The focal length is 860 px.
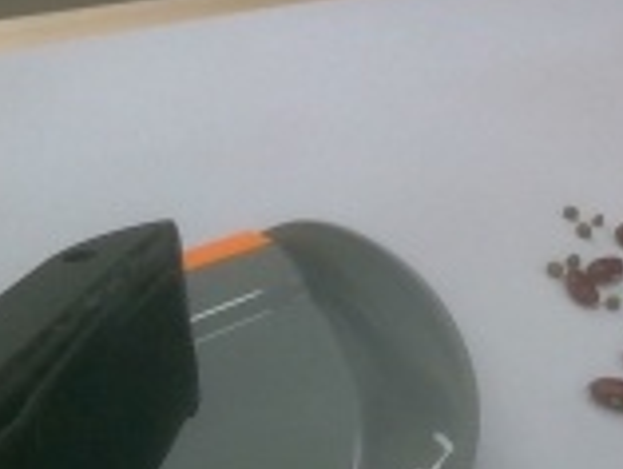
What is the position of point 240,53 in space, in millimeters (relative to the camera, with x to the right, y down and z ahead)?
(-32, -87, 426)

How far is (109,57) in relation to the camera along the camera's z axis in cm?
41.7

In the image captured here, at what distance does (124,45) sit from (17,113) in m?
0.082

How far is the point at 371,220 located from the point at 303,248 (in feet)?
0.152

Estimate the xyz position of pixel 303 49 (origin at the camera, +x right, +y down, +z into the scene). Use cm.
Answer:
(-0.3, -9.1, 43.3)

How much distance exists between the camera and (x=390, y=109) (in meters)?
0.375

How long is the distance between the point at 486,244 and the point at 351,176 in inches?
2.49

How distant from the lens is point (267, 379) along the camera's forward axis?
0.228m

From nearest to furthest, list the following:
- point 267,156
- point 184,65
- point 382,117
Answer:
point 267,156 < point 382,117 < point 184,65

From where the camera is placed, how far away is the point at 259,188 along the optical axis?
31.6cm

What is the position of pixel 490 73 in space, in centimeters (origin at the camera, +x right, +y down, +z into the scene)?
(8.7, -7.9, 41.4)

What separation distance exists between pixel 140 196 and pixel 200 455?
125 millimetres

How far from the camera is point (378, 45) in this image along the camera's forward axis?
0.440 meters

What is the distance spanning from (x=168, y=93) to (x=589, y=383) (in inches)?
9.10

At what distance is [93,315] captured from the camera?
7.9cm

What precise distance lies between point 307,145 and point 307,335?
12.2 centimetres

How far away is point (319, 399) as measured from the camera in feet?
0.724

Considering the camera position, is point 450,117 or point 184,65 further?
point 184,65

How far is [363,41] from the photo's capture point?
0.447m

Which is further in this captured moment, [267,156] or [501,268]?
[267,156]

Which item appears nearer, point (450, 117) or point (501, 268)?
point (501, 268)

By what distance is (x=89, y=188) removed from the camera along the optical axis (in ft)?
1.036

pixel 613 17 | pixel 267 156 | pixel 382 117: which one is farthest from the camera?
pixel 613 17
